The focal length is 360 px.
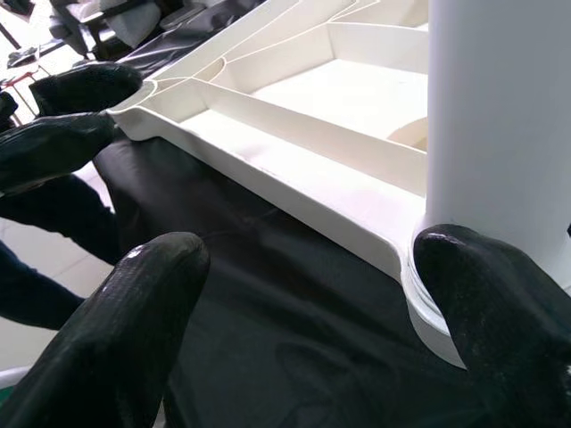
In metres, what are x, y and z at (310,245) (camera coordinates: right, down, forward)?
(0.012, 0.019, 0.173)

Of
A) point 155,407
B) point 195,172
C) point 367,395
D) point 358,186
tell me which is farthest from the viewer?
point 195,172

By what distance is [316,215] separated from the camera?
158 mm

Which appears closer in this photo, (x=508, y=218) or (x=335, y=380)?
(x=508, y=218)

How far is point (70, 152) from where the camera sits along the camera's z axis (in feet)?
0.579

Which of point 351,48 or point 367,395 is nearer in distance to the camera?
point 367,395

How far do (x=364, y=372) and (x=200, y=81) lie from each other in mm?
258

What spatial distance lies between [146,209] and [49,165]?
7.1 cm

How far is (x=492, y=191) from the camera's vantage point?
3.41 inches

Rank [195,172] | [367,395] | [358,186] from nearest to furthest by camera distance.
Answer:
1. [367,395]
2. [358,186]
3. [195,172]

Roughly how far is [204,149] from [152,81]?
0.378 ft

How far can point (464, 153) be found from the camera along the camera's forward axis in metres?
0.085

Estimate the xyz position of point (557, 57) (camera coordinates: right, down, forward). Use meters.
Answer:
(0.049, -0.027, 0.064)

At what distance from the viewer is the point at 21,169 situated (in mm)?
170

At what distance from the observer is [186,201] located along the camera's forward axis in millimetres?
231

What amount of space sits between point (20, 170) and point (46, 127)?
0.024 m

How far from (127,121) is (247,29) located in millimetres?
144

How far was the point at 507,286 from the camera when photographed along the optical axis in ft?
0.216

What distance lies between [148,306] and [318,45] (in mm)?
295

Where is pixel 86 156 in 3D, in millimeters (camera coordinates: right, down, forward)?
(-102, -26, 183)

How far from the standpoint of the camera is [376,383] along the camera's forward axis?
120 millimetres

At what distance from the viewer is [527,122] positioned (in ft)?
0.238

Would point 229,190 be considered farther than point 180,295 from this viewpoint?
Yes
